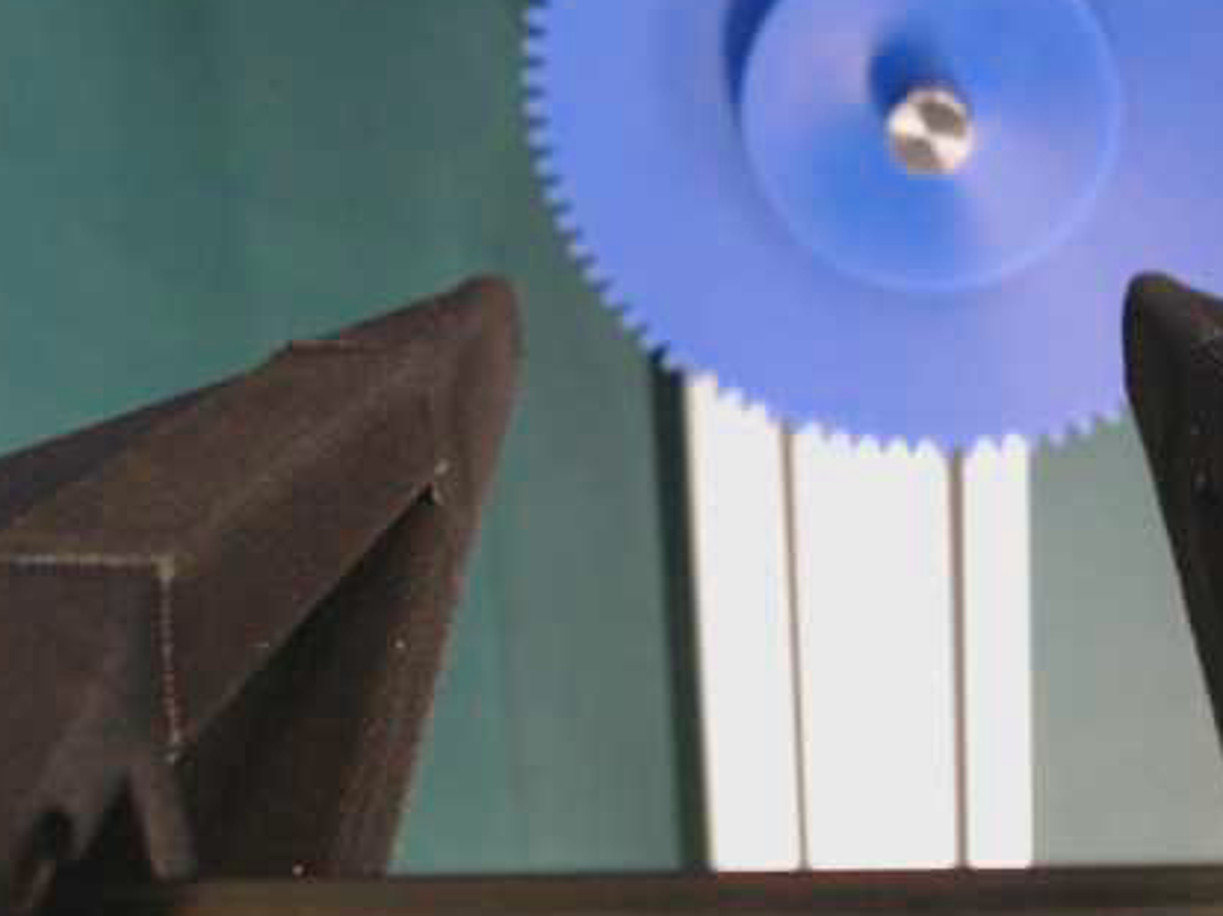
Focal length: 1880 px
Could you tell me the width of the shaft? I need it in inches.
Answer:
roughly 0.5 in
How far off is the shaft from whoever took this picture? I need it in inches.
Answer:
Maybe 10.5 in.
